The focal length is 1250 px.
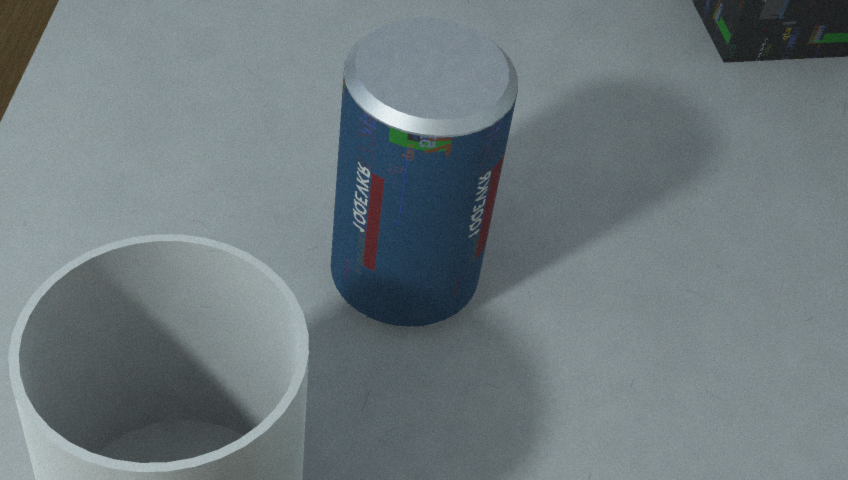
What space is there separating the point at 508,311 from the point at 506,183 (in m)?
0.08

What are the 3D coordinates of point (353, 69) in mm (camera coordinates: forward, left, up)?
(465, 26, 63)

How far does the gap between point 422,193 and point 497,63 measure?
0.06 metres

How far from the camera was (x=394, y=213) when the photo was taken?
48.4 cm

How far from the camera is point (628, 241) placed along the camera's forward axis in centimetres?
58.7

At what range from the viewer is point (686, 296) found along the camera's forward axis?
1.865ft

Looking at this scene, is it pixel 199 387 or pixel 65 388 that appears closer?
pixel 65 388

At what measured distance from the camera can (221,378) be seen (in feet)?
1.54

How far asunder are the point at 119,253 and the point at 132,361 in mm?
60

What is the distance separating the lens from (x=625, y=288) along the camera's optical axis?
568 mm

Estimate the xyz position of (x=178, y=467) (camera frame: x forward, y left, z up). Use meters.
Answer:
(0.359, 0.070, -0.065)

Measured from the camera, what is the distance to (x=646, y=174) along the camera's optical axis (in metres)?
0.62

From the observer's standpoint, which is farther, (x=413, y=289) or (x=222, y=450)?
(x=413, y=289)

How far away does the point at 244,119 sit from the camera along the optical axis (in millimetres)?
616

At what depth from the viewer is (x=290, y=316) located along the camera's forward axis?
40.4 centimetres

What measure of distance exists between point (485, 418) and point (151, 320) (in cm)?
14.7

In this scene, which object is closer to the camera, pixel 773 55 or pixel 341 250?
pixel 341 250
